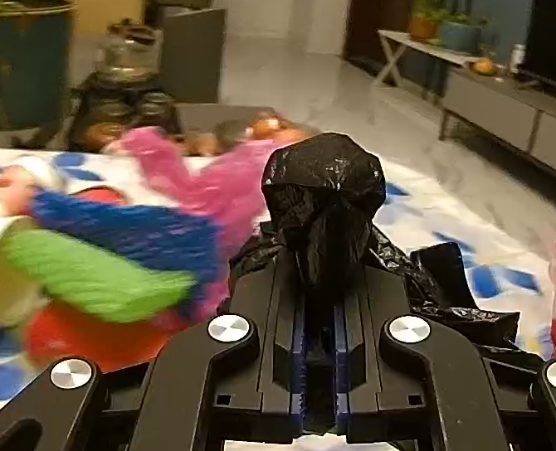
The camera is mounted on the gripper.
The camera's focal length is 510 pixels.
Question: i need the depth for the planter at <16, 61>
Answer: About 516 millimetres.

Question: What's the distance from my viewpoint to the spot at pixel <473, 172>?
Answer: About 2045 millimetres.

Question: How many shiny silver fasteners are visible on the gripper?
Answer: Four

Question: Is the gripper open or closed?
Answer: Closed on black plastic

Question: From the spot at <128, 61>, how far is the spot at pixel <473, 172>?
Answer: About 1587 millimetres.

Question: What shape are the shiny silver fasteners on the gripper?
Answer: Round

